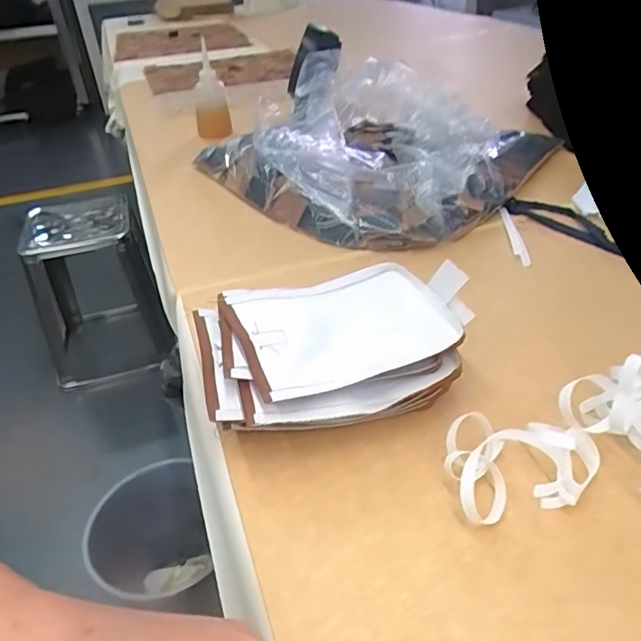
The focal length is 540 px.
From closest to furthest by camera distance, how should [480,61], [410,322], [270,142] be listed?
[410,322] < [270,142] < [480,61]

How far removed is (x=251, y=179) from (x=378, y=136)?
284 mm

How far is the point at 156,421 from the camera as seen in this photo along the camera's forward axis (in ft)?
4.684

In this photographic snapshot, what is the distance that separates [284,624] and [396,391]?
0.178m

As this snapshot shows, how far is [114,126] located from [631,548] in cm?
148.7

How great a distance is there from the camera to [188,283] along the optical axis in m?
0.608

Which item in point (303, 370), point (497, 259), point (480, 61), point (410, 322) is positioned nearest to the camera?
point (303, 370)

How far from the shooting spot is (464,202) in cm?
67.3

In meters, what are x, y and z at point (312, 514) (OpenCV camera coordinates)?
(-0.005, 0.133, 0.371)

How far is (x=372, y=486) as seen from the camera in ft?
1.266

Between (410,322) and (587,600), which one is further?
(410,322)

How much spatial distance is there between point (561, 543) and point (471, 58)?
1451 millimetres

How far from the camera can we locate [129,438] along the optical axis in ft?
4.759

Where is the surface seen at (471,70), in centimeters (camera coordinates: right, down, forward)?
(41.8, -69.4, 150.3)

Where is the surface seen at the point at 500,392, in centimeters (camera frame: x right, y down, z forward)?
(15.2, 6.1, 45.7)

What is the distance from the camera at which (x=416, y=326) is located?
17.78 inches

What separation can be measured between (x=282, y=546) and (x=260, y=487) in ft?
0.157

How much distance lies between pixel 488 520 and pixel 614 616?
8.3cm

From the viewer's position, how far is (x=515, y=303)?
1.817 ft

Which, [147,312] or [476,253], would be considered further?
[147,312]

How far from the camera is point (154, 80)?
1.296 metres

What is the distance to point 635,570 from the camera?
12.99 inches
